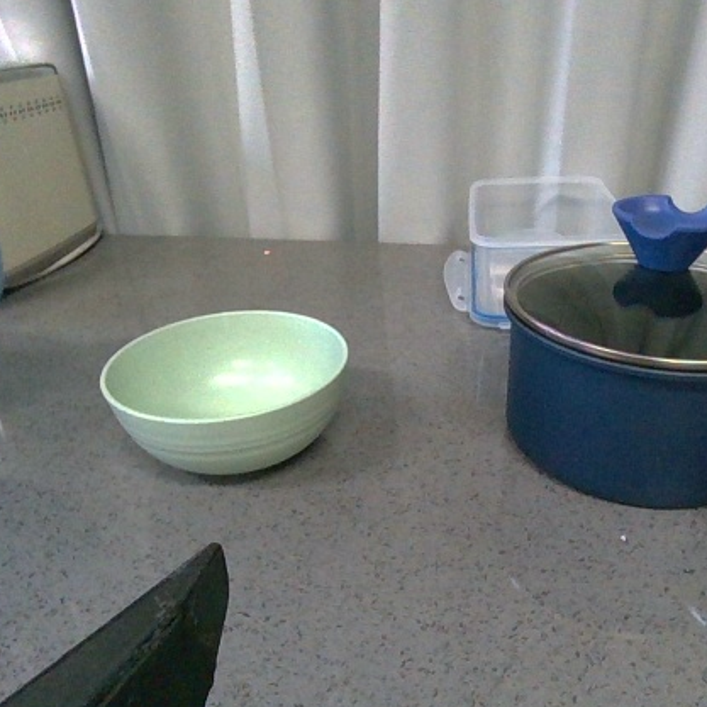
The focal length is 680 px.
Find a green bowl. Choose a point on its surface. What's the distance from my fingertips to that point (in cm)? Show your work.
Where the fingertips would meet: pixel (489, 563), depth ≈ 10.0 cm
Green bowl: pixel (222, 394), depth ≈ 42.8 cm
Ahead = object depth - fingertip depth = 42.8 - 10.0 = 32.8 cm
Right of the fingertips ≈ -14.3 cm
Down from the fingertips ≈ -3.4 cm
Distance = √(ahead² + right² + down²) = √(32.8² + (-14.3)² + (-3.4)²) = 35.9 cm
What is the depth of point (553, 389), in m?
0.345
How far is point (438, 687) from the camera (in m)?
0.260
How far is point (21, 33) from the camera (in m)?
0.657
